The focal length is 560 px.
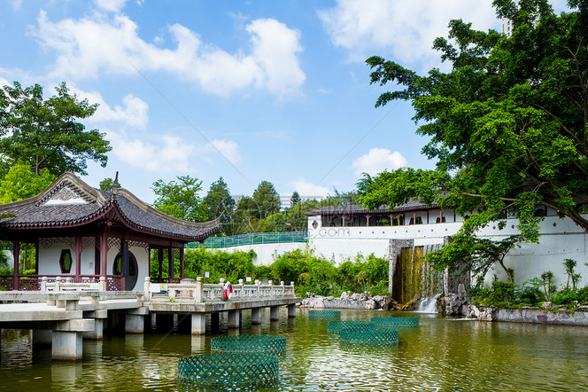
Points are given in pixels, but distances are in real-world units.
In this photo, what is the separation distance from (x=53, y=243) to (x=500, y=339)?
18159 mm

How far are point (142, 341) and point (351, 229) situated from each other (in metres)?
27.9

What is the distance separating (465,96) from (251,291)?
13.7m

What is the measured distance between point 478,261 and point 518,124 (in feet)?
29.2

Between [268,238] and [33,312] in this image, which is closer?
[33,312]

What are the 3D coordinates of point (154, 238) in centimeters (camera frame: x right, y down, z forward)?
(-661, 200, 2616)

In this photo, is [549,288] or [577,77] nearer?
[577,77]

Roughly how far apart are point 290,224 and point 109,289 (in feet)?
132

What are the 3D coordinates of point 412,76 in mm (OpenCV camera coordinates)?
(5894, -5931, 28146)

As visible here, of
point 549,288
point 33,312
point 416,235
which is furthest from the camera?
point 416,235

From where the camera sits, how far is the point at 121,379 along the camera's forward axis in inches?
445

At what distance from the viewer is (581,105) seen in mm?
25157

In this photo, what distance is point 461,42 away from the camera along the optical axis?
28114mm

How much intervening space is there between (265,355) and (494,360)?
6.28 meters

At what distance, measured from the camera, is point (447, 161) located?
29.1 meters

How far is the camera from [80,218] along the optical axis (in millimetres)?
21370

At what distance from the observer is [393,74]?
91.8ft

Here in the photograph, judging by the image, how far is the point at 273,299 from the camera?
25.3 meters

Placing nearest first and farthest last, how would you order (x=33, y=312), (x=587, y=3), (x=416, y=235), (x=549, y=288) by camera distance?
1. (x=33, y=312)
2. (x=587, y=3)
3. (x=549, y=288)
4. (x=416, y=235)

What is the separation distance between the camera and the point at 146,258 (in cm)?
2631

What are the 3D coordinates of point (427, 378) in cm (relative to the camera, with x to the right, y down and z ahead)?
(285, 390, 1183)

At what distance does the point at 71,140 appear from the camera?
39784mm

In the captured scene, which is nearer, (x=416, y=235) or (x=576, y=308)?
(x=576, y=308)
